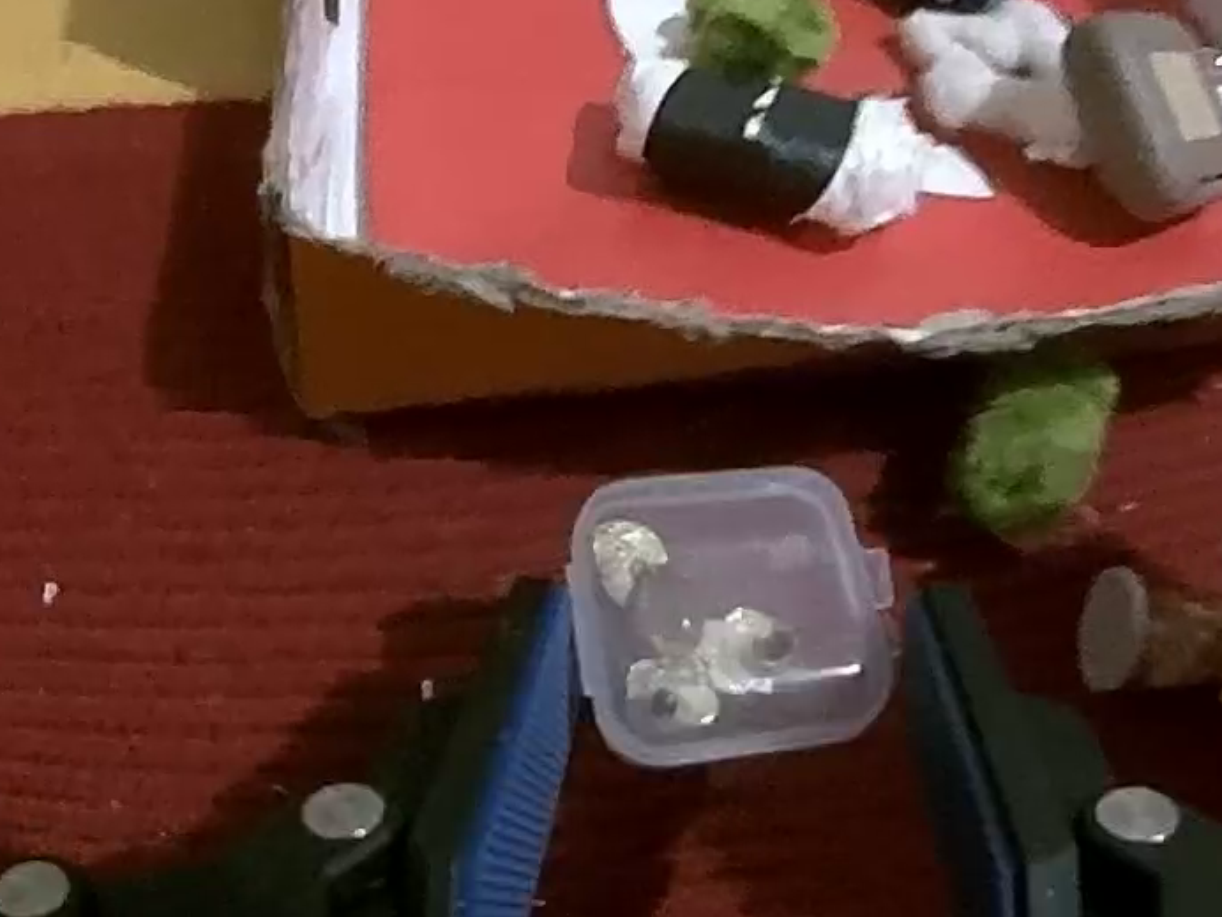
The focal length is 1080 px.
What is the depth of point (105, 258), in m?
0.184
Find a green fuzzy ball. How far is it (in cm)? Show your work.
Pixel: (1028, 444)
Endpoints: (969, 410), (1100, 472)
Apparent size = √((1100 − 969)² + (472 − 410)²) = 145 px
Actual size ≈ 2.5 cm
Distance from the camera = focal length × actual size / apparent size = 1080 × 2.5 / 145 = 18.6 cm
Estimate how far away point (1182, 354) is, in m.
0.227
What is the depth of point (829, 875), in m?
0.143
